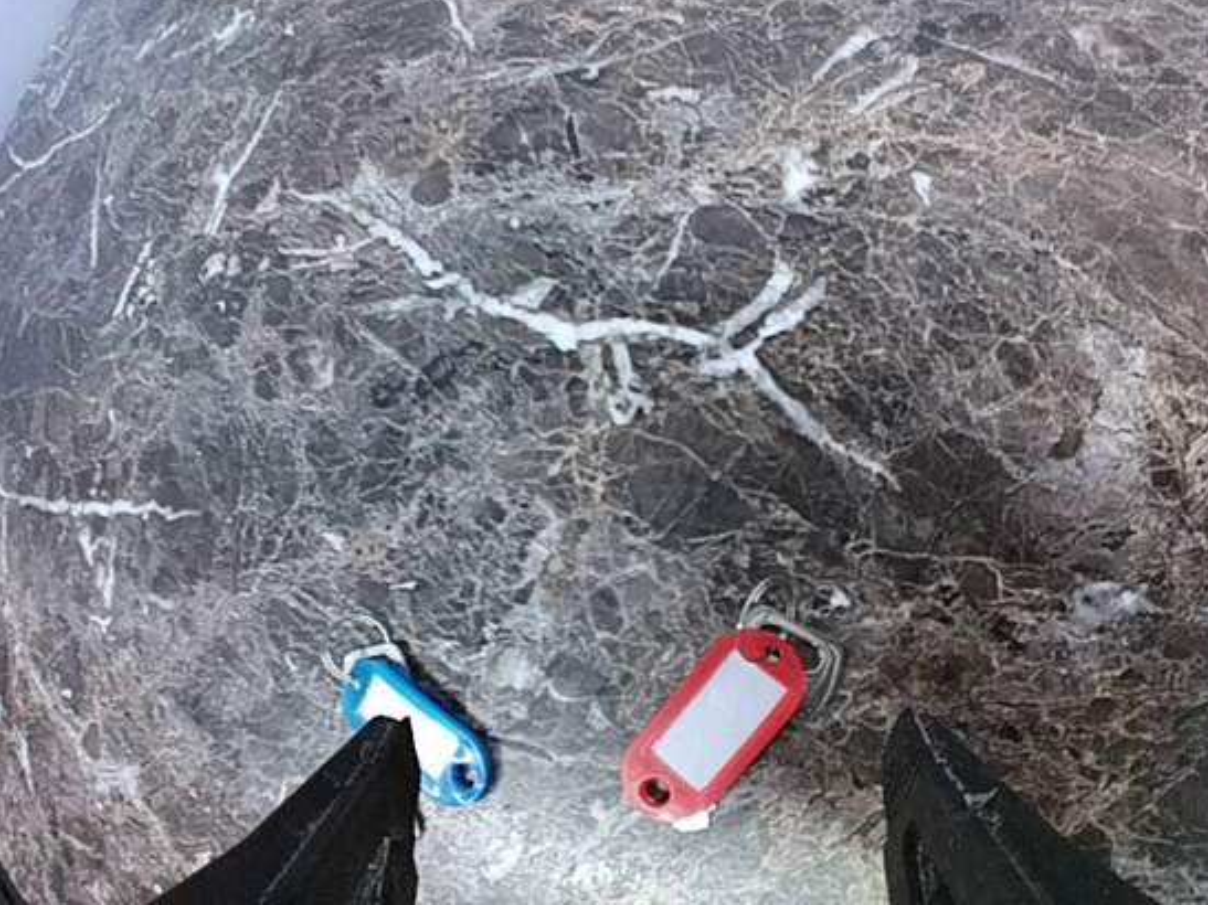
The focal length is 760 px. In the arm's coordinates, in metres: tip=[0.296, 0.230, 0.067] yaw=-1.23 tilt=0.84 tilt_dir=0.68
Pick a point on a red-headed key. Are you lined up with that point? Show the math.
Red-headed key: at (740, 696)
Spot straight below the gripper: (747, 715)
Gap right in the picture ≈ -0.001 m
Gap up in the picture ≈ 0.003 m
Picture right, in the arm's axes = (cos(yaw), sin(yaw)) = (cos(-1.23), sin(-1.23)) = (0.334, -0.942)
Picture up, in the arm's axes = (-sin(yaw), cos(yaw)) = (0.942, 0.334)
Move = gap right × picture right + gap up × picture up = -0.001 × (0.334, -0.942) + 0.003 × (0.942, 0.334) = (0.002, 0.002) m
New position = tip + move = (0.296, 0.230) + (0.002, 0.002) = (0.298, 0.232) m
Length of the move = √(0.002² + 0.002²) = 0.003 m
Lined up (within 0.02 m)? 0.003 < 0.02, so yes
